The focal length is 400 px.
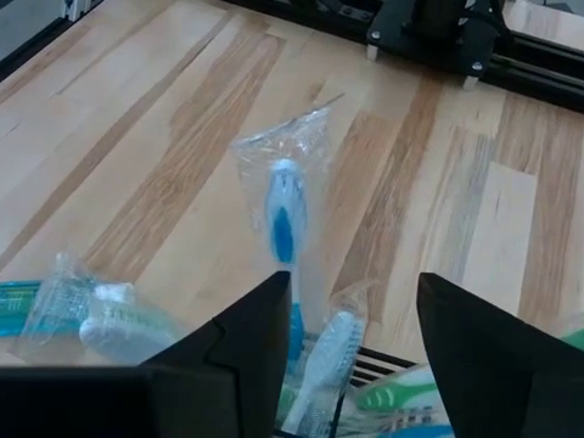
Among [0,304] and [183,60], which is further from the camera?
[183,60]

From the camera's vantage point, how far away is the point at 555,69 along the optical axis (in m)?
0.399

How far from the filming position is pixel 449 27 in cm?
38.3

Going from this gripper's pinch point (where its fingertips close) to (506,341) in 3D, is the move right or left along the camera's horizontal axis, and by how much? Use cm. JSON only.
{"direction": "right", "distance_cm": 1.9}

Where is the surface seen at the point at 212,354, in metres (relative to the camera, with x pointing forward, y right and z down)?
(0.064, -0.013, 0.022)

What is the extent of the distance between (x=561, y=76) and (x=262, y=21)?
33.0 cm

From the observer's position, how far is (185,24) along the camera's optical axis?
17.43 inches

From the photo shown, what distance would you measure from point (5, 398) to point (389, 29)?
17.46 inches

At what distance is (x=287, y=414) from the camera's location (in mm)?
153

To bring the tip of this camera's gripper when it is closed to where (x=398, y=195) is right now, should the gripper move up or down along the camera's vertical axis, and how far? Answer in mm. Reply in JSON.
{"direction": "up", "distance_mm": 39}

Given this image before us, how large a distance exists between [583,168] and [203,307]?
0.357 meters

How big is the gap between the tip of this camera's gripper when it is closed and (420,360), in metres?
0.186

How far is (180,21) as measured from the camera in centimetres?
44.6

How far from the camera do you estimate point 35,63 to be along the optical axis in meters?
0.405

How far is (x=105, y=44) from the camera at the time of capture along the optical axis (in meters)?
0.422

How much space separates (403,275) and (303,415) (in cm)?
16.6

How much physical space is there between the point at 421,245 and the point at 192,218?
0.182m

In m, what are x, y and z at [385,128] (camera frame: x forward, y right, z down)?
(0.369, 0.089, -0.086)

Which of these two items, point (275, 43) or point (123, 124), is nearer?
point (123, 124)

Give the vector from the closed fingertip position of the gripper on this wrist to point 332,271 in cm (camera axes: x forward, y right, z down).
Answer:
(18.6, 1.3, 2.1)

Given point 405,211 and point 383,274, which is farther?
point 405,211

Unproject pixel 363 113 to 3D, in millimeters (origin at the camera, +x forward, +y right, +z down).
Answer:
(378, 69, -102)

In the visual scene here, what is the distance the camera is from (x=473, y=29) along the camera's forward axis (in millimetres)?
404

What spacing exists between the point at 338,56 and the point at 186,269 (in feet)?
0.911

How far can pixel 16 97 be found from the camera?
1.247 ft

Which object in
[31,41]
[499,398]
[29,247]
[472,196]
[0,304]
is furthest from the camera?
[31,41]

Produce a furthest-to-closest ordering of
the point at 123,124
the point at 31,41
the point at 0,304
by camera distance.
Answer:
the point at 31,41, the point at 123,124, the point at 0,304
